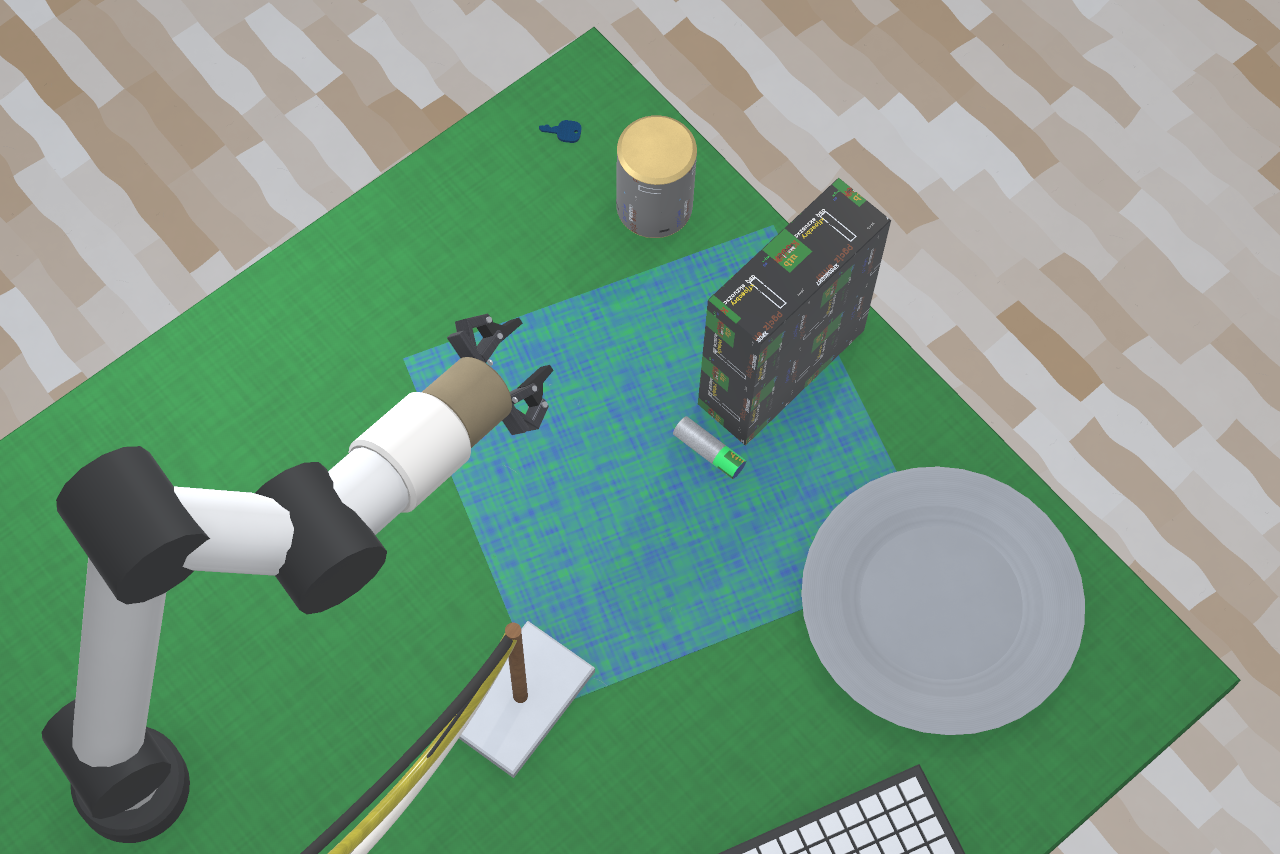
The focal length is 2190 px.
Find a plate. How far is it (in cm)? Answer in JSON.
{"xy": [943, 600], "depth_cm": 196.2}
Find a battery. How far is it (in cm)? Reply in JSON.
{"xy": [709, 447], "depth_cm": 200.1}
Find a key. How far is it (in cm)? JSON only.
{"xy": [564, 131], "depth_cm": 215.5}
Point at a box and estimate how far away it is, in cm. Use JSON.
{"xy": [791, 310], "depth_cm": 184.3}
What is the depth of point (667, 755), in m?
1.91
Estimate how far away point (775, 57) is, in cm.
319.2
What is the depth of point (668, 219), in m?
2.08
